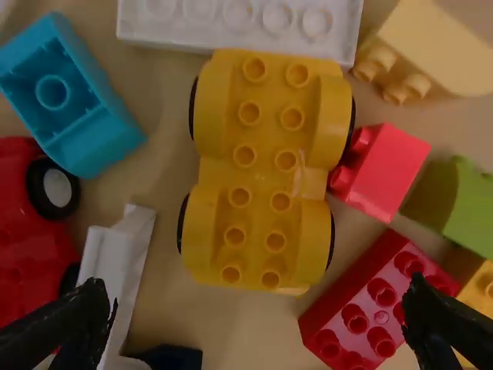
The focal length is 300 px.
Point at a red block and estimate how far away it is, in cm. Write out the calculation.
Position in the image: (372, 179)
Edges: (355, 208), (397, 130)
Size in the image = √((397 - 355)² + (208 - 130)²) = 89 px
Actual size ≈ 3.3 cm
Distance = focal length · actual size / size in the image = 300 · 3.3 / 89 = 11.1 cm
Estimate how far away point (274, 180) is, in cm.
12.3
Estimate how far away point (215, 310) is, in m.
0.153
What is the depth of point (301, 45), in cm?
12.4
